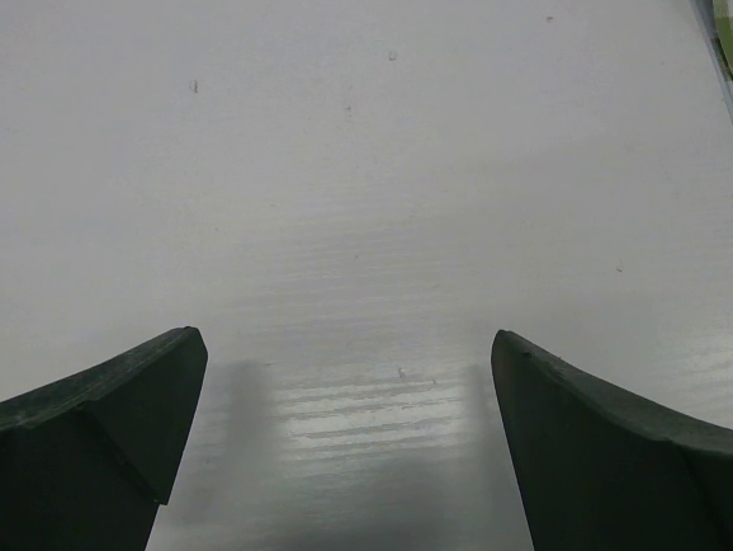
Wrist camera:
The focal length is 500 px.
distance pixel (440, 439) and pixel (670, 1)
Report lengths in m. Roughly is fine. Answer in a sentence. The estimated distance from pixel (670, 1) to pixel (440, 439) is 0.23 metres.
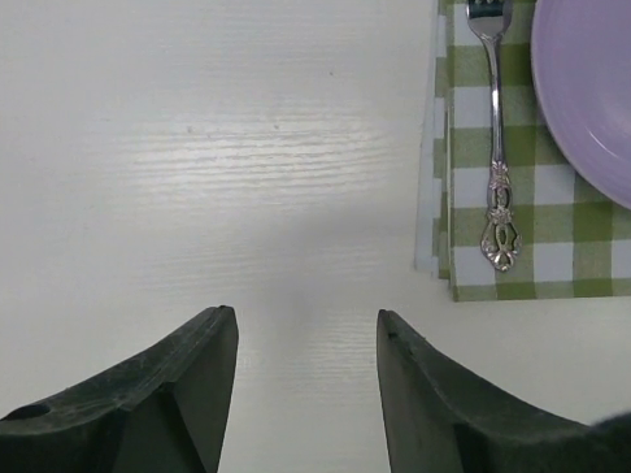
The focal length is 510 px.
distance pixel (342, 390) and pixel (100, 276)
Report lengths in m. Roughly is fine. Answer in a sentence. The estimated distance from pixel (100, 276) to pixel (342, 390) is 0.17 metres.
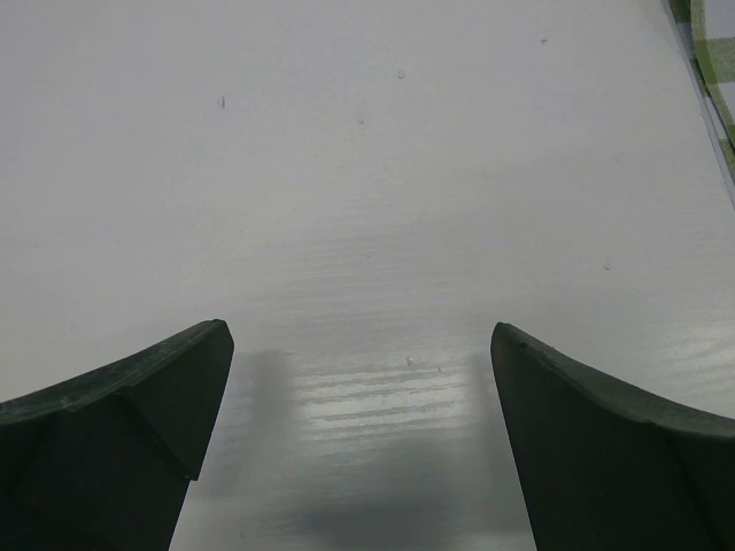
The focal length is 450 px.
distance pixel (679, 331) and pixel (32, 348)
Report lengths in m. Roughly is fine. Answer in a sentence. The estimated distance from pixel (32, 348) to pixel (679, 331) is 0.26 metres.
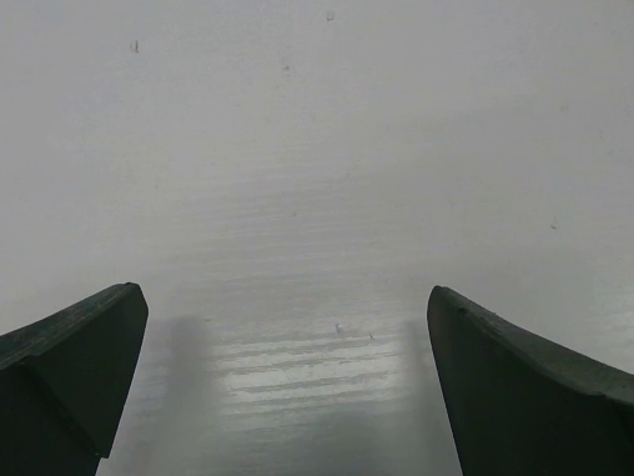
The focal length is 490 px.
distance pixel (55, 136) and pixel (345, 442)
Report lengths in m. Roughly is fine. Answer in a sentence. The estimated distance from pixel (345, 442) to pixel (55, 136) is 0.17 metres.
